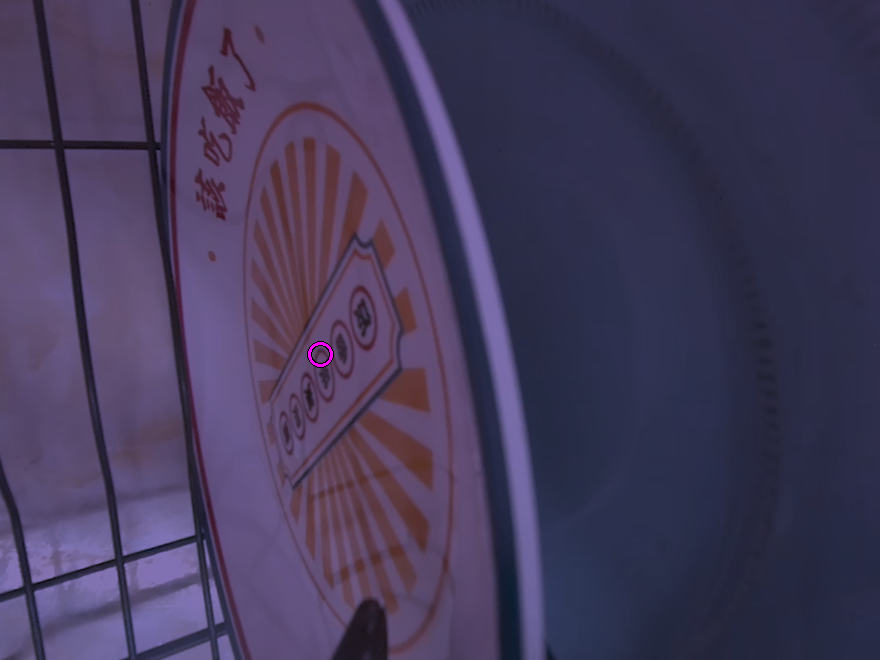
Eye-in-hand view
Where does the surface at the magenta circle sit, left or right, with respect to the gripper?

Left

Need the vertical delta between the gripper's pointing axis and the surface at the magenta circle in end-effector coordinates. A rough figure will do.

2 cm up

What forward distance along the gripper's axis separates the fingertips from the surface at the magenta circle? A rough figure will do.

5 cm

